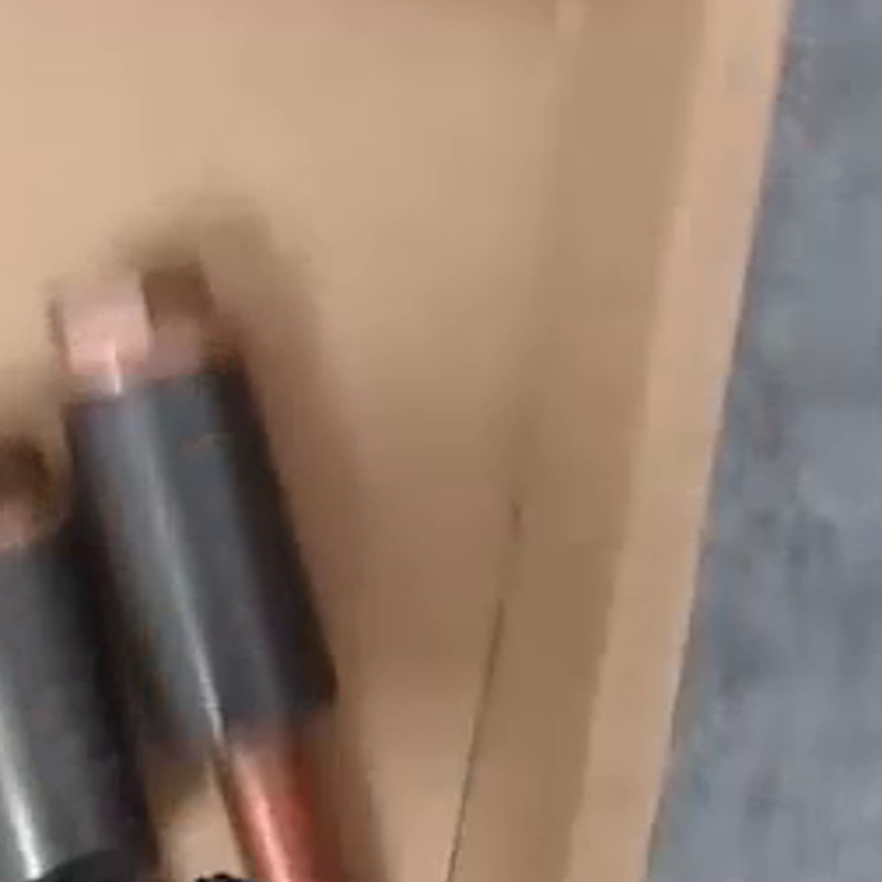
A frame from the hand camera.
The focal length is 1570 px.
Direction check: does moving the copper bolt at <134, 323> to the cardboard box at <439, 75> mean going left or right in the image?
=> right
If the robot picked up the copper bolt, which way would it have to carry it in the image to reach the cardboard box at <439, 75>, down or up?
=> up
